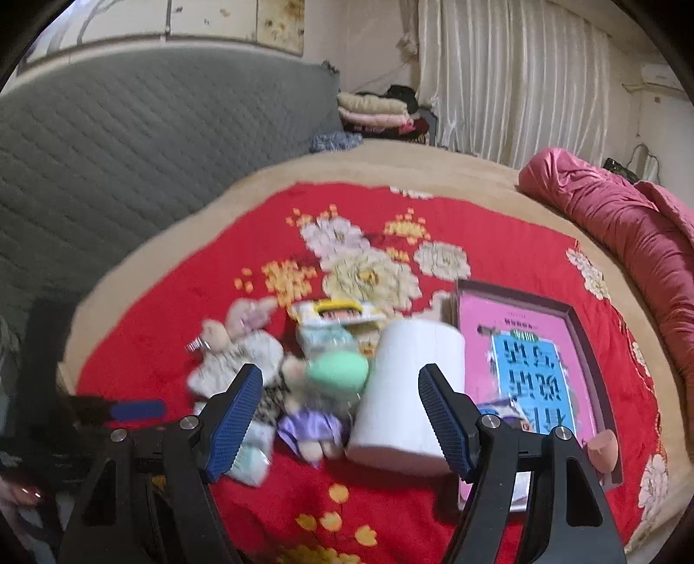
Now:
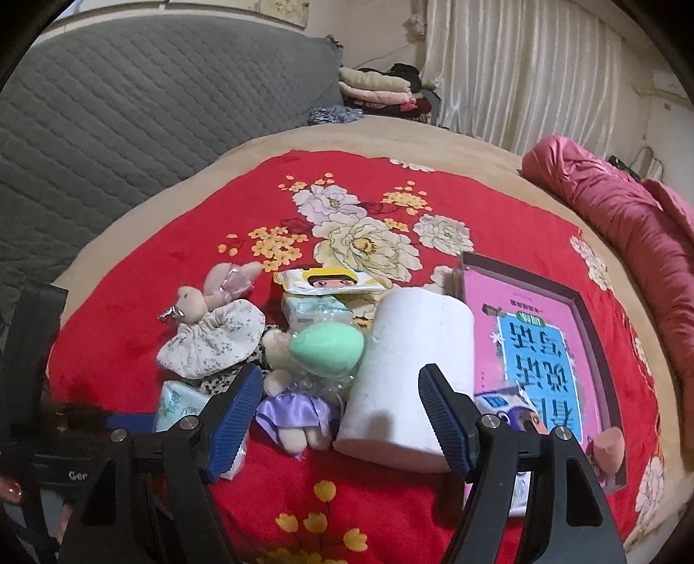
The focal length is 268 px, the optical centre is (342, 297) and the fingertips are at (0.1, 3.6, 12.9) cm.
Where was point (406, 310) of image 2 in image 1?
[406, 336]
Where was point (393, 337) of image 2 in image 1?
[394, 359]
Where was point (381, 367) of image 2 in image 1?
[385, 384]
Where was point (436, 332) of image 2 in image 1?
[431, 354]
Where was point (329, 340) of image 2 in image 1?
[338, 363]
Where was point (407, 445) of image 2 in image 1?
[410, 450]
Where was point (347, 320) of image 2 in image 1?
[354, 348]
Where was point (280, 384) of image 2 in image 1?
[299, 404]
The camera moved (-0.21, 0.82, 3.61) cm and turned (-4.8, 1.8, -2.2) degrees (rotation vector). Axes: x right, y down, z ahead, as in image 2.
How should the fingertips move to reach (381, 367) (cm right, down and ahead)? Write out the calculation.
In image 1: (385, 384)
Lens distortion: small
Corrected for the turn = (385, 384) rotated by (4.8, -1.8, 2.2) degrees = (373, 361)
Parallax in x = 373 − 381 = -8 px, too small to triangulate
Depth ≈ 16.3 cm
Right of the camera ≈ 2.5 cm
Down from the camera ≈ 4.4 cm
Offset = (right, down, depth) − fingertips = (2.5, 4.4, 16.3) − (0.1, 3.6, 12.9) = (2.4, 0.8, 3.4) cm
Between the fingers? no
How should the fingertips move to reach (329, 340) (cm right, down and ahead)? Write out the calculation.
In image 1: (338, 363)
Lens distortion: small
Corrected for the turn = (338, 363) rotated by (4.8, -1.8, 2.2) degrees = (328, 339)
Parallax in x = 328 − 329 = -1 px, too small to triangulate
Depth ≈ 17.7 cm
Right of the camera = (x − centre x) × depth ÷ focal length = (329 − 342) × 17.7 ÷ 268 = -0.9 cm
Down from the camera = (y − centre y) × depth ÷ focal length = (340 − 297) × 17.7 ÷ 268 = 2.8 cm
Offset = (right, down, depth) − fingertips = (-0.9, 2.8, 17.7) − (0.1, 3.6, 12.9) = (-1.0, -0.8, 4.8) cm
Between the fingers? no
